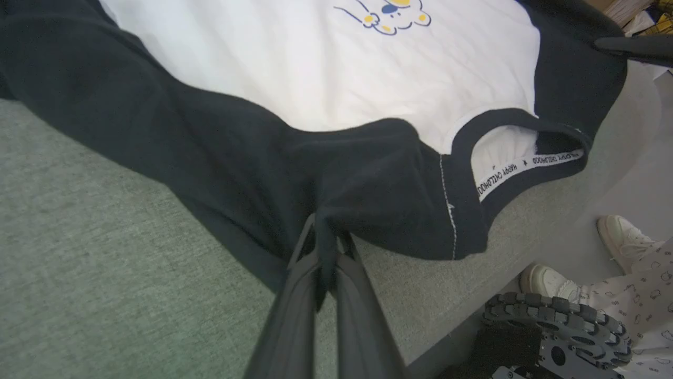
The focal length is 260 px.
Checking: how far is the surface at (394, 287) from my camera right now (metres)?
0.139 metres.

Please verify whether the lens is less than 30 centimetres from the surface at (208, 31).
Yes.

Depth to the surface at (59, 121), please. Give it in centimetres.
Roughly 11.3 centimetres from the viewpoint.

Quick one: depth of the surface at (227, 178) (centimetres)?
The depth is 12.4 centimetres.

